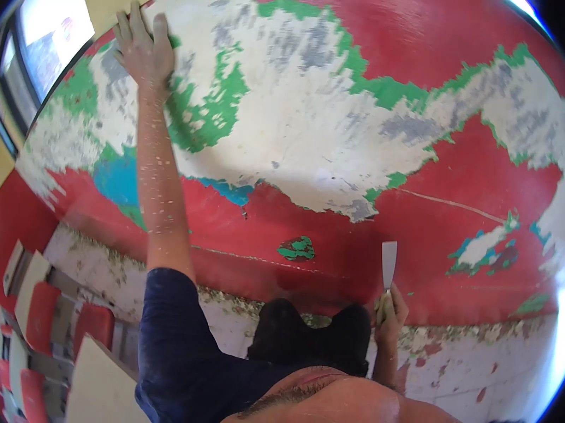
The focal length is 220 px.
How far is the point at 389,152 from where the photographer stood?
28.5cm

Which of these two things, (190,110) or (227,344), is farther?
(227,344)

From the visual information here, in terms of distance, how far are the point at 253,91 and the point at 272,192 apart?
0.670 feet

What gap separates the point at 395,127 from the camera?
0.824ft

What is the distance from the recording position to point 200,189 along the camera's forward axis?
1.560ft

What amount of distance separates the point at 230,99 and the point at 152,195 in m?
0.187

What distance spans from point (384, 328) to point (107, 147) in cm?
80.7

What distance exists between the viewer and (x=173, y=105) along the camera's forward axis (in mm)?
307

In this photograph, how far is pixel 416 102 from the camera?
21.3 centimetres

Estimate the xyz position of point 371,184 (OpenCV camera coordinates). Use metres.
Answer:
(0.147, -0.046, 0.338)

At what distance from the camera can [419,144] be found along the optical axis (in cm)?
25.5

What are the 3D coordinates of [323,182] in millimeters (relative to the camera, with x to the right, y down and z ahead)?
(70, -50, 370)

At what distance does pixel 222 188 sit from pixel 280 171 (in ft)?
0.491

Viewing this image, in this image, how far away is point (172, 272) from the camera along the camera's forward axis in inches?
10.12

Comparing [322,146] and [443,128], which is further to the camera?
[322,146]

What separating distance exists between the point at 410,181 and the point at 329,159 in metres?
0.141

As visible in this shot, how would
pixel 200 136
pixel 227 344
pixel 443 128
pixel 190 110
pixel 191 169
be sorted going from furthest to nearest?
pixel 227 344 > pixel 191 169 > pixel 200 136 > pixel 190 110 > pixel 443 128

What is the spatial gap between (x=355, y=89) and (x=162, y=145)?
11.06 inches

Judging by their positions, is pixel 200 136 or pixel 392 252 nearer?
pixel 200 136

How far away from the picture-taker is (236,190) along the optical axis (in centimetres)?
45.0

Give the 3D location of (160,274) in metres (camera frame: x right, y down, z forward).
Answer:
(-0.162, 0.084, 0.249)

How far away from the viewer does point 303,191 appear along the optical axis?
400 millimetres

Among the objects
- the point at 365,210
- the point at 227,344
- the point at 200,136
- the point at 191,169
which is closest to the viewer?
the point at 200,136
